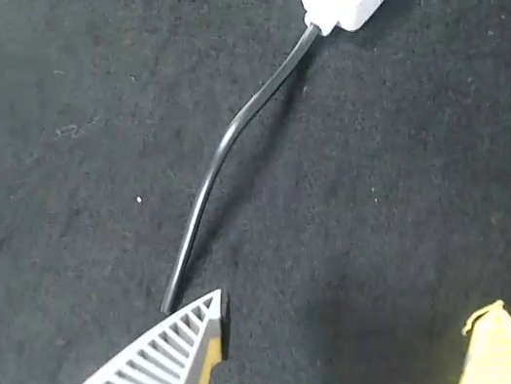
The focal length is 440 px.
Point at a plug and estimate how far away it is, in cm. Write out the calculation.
Position in the image: (348, 15)
Opposite edges: (305, 18), (369, 18)
Size in pixels = 369 - 305 = 64 px
Actual size: about 2.5 cm
Depth = focal length * actual size / size in pixels = 440 * 2.5 / 64 = 17.2 cm
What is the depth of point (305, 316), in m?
0.163
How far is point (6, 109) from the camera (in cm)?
21.2
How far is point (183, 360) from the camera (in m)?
0.096
